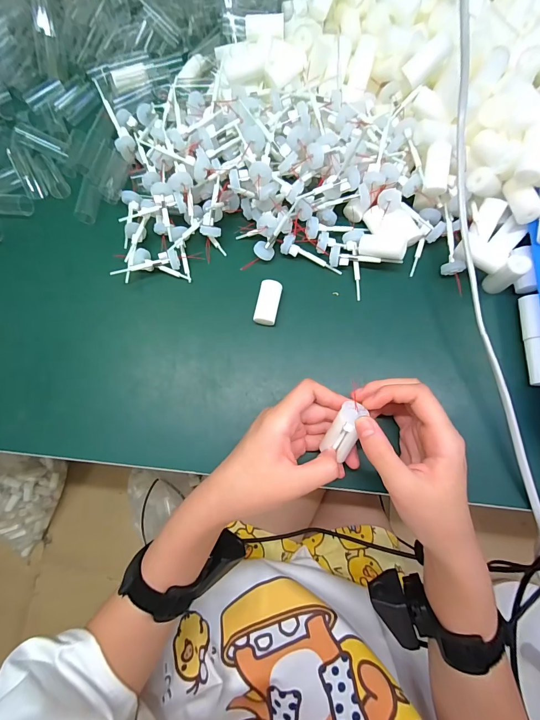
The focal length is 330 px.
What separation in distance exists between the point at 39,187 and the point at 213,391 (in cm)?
31.2

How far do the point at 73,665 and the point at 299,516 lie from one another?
275 millimetres

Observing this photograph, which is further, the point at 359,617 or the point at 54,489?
the point at 54,489

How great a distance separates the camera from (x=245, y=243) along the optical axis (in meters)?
0.35

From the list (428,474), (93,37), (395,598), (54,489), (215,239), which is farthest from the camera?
(54,489)

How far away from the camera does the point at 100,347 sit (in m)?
0.35

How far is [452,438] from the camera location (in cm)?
22.5

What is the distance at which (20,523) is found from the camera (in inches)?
36.30

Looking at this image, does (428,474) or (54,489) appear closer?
(428,474)

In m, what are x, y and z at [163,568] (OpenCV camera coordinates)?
(-0.083, 0.163, 0.258)

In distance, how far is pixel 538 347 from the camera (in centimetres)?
28.3

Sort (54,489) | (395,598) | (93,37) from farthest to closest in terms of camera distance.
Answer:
(54,489)
(93,37)
(395,598)

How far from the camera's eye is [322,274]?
0.33 m

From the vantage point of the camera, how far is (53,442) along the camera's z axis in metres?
0.31

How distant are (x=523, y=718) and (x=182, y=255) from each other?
514mm

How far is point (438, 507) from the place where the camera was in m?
0.22

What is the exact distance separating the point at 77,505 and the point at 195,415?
3.302 ft

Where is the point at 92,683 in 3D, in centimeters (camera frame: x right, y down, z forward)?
(-13.6, 24.7, 25.3)

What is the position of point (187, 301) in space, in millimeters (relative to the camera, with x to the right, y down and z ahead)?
(-85, -60, 339)

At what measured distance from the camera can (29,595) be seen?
1.00 metres

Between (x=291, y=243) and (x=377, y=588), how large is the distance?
13.03 inches

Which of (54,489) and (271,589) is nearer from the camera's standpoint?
(271,589)

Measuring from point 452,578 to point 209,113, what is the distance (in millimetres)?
455
